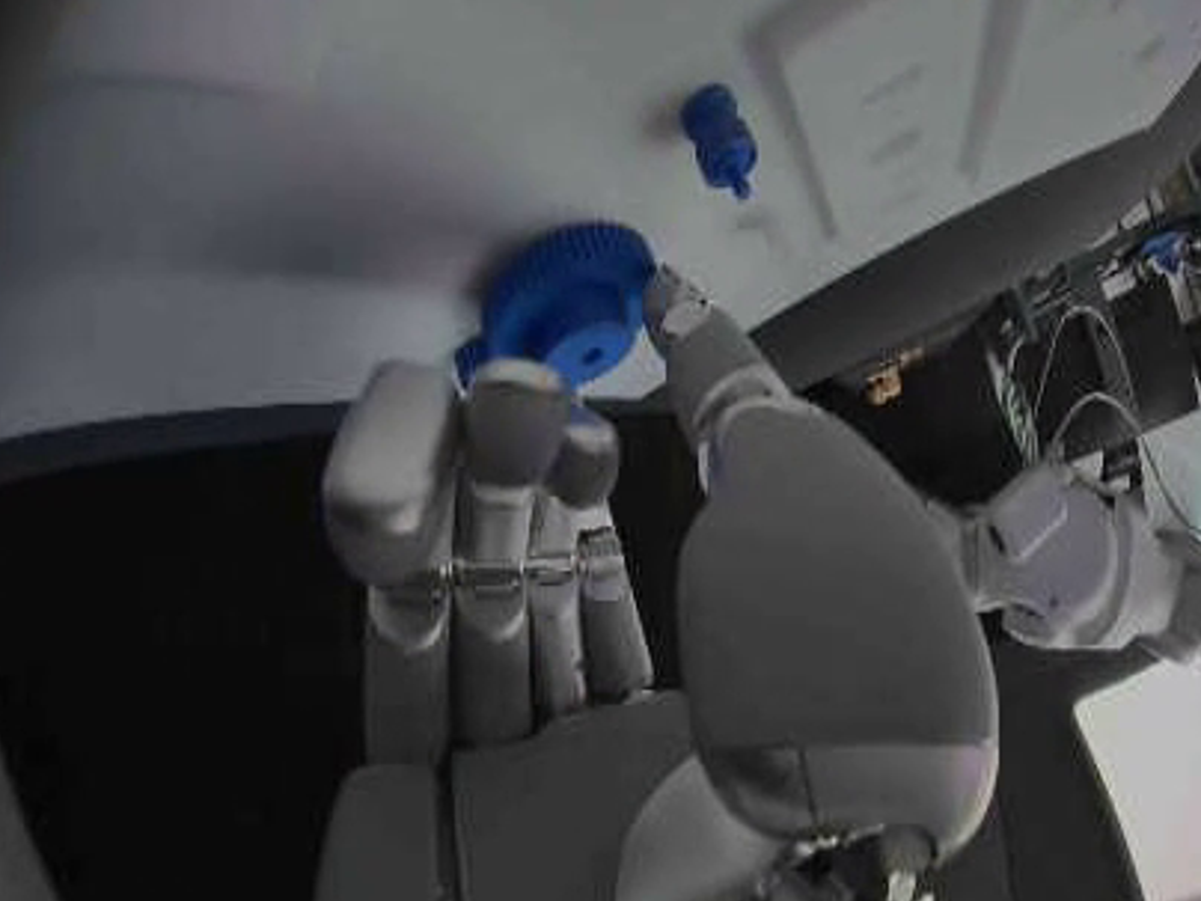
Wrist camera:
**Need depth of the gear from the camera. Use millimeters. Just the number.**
115

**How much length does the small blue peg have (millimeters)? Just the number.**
23

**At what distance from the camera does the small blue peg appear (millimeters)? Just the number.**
77

